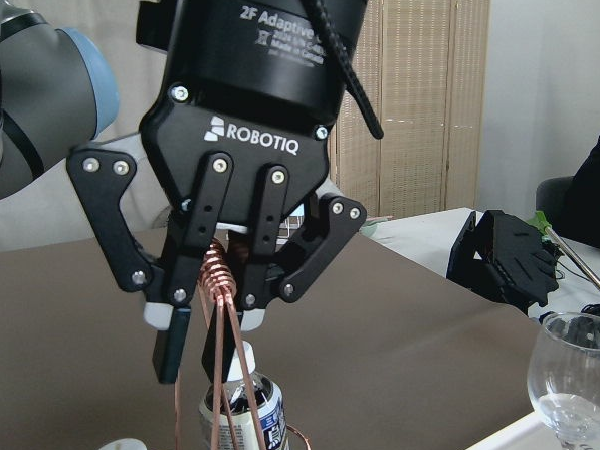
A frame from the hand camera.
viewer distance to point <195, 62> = 0.169 m
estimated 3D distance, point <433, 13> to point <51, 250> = 1.945 m
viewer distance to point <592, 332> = 0.397 m
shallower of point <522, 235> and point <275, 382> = Point <275, 382>
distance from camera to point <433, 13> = 2.198 m
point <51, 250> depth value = 1.197 m
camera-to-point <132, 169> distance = 0.179 m
